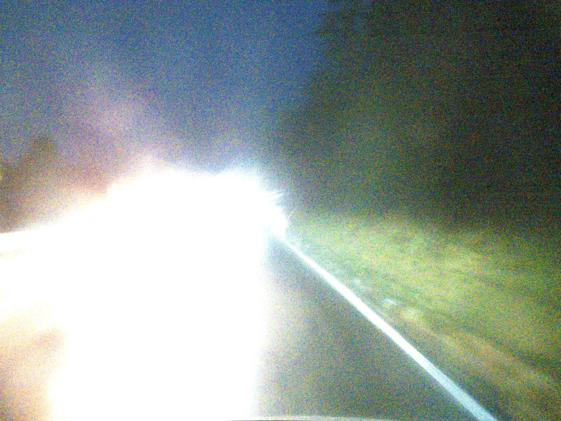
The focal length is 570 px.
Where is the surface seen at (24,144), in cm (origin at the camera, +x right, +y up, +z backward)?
(-793, 196, -1735)

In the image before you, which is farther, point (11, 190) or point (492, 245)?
point (11, 190)

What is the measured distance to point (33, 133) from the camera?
17731 mm

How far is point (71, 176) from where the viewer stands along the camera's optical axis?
21522 millimetres

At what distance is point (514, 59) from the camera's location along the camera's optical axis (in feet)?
44.0

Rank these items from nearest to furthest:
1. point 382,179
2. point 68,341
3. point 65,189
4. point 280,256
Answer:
point 68,341 → point 280,256 → point 65,189 → point 382,179

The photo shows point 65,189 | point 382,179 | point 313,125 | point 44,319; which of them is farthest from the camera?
point 313,125

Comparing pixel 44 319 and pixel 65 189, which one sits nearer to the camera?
pixel 44 319

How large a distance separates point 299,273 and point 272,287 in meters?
2.62

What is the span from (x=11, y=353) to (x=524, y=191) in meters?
11.2

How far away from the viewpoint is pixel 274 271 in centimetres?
1392

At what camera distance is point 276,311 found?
8.52 meters

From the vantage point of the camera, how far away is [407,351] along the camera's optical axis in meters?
6.49

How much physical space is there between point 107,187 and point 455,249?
1793cm

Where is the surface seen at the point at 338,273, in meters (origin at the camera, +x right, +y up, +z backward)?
(1.41, -1.45, -13.78)

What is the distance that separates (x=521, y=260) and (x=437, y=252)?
12.4 ft

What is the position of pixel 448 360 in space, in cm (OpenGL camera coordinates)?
(178, -151, -603)

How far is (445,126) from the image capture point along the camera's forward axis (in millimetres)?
19198

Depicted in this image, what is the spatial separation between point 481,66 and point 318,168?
3209 cm

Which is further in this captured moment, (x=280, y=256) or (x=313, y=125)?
(x=313, y=125)

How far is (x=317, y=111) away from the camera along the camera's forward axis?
6036 centimetres

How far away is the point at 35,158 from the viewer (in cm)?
1756

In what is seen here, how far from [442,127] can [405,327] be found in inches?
545
